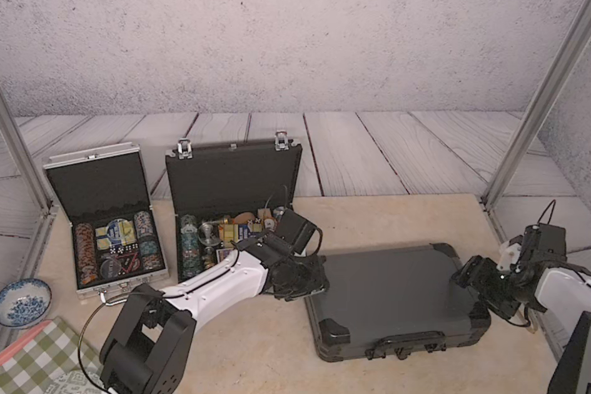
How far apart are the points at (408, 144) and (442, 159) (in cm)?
10.6
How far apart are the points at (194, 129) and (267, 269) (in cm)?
53.3
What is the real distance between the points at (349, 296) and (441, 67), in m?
0.52
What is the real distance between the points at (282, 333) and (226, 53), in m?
0.59
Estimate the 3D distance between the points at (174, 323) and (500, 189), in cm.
101.8
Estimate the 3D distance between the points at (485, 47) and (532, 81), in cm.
14.9
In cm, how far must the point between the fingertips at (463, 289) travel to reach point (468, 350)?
12.2
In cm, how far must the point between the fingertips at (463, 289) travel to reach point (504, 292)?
15.0
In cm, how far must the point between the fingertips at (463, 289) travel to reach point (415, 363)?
18.1
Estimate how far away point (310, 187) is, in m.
1.24
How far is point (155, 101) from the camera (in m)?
1.06
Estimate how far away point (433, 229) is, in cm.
118.5
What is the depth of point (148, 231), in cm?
112.3
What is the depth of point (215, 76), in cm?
101.2
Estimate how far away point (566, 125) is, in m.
0.99
